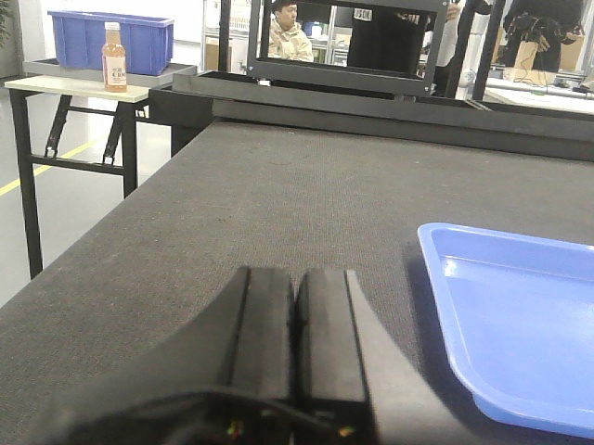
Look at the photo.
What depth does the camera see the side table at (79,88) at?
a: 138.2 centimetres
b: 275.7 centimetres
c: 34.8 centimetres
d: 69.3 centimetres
a
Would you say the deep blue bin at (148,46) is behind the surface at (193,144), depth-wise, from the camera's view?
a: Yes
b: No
a
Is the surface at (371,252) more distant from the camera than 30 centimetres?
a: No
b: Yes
b
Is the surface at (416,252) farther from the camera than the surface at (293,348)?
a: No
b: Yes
b
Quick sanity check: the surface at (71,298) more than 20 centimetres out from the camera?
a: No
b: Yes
b
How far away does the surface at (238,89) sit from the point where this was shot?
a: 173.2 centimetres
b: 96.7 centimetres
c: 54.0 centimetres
b
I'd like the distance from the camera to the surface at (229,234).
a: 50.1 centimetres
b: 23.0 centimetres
a
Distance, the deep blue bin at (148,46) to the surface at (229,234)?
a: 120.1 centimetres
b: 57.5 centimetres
a
